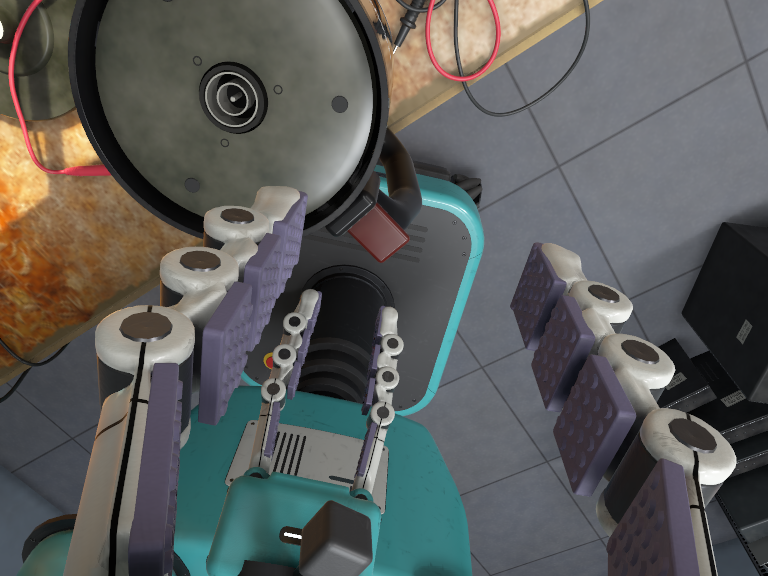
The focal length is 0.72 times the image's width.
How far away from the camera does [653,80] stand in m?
1.134

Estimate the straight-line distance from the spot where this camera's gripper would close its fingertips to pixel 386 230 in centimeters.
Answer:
16.2

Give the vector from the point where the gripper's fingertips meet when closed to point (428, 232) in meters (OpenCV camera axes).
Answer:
(0.077, -0.103, 0.914)

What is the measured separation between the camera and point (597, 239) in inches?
51.48

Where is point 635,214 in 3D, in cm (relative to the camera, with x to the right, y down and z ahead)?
(57.2, -16.7, 127.3)

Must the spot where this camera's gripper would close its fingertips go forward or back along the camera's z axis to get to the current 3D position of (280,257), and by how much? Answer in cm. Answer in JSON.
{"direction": "back", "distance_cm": 1.8}

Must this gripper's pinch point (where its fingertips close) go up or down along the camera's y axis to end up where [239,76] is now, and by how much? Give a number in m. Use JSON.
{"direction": "up", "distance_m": 0.096}

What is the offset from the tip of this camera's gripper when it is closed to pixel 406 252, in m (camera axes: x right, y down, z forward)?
(0.036, -0.066, 0.937)

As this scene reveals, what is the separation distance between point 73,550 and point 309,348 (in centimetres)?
84.7

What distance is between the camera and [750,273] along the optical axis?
114.6 cm

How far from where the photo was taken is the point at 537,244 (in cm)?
15.9

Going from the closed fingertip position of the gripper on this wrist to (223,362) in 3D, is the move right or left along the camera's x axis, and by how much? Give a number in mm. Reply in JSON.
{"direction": "left", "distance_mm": 36}

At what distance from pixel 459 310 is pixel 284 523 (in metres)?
0.885

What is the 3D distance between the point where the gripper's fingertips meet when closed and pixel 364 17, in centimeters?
14.8

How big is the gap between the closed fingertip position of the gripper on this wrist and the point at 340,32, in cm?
15.5

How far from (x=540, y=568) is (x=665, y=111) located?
1.511 meters

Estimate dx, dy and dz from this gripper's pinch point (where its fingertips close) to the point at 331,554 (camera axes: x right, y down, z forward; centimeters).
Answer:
(-2.9, 11.1, 7.8)

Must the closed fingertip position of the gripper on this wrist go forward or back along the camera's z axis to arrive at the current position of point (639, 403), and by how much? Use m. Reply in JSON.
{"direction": "back", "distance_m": 0.045}

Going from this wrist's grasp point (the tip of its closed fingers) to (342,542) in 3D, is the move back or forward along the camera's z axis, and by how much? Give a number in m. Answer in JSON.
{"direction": "forward", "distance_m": 0.079}

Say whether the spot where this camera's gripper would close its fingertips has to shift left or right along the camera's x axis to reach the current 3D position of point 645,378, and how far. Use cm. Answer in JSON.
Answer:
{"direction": "right", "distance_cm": 4.4}
